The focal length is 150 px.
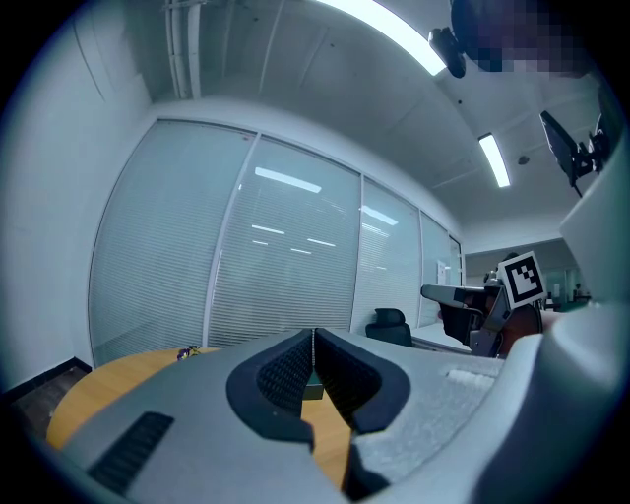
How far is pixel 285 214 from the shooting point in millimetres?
1148

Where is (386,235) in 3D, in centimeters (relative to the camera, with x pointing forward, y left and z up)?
(153.7, -80.7, 19.6)

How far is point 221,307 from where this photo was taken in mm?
880

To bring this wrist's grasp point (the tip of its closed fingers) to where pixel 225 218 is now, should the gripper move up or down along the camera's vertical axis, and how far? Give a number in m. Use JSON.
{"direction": "up", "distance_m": 0.307}

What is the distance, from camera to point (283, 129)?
4.156 feet

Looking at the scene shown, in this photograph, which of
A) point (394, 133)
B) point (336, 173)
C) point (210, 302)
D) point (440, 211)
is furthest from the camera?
point (440, 211)

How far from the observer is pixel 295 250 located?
1.13 m

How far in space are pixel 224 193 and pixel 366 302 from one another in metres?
1.51

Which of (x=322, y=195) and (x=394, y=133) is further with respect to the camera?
(x=394, y=133)

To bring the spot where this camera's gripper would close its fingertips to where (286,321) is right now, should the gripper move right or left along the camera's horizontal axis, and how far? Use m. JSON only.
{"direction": "left", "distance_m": 0.199}

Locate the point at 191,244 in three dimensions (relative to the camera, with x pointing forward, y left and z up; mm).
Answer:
(855, 832, 61)

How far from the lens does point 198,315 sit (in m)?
0.81

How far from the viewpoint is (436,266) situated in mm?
1951

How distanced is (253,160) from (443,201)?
3541 millimetres

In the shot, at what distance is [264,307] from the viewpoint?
3.234ft

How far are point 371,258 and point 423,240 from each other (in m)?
1.16

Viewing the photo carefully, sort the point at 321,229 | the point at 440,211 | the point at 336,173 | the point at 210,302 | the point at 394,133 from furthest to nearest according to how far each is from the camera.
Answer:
the point at 440,211 → the point at 394,133 → the point at 336,173 → the point at 321,229 → the point at 210,302

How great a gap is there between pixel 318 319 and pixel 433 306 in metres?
1.90

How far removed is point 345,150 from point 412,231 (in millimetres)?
1363

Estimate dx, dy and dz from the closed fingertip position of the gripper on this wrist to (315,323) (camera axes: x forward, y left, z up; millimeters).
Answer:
(993, -11, -496)

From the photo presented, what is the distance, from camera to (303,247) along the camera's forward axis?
1163 millimetres

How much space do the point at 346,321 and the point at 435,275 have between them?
1768 millimetres

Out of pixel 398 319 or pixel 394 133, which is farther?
pixel 394 133

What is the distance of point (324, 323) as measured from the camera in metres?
1.13

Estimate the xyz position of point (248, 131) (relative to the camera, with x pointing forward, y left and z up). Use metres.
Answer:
(1.116, 0.612, 1.163)

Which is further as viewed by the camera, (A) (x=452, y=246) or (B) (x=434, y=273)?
(A) (x=452, y=246)

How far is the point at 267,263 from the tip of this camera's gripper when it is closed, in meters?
0.99
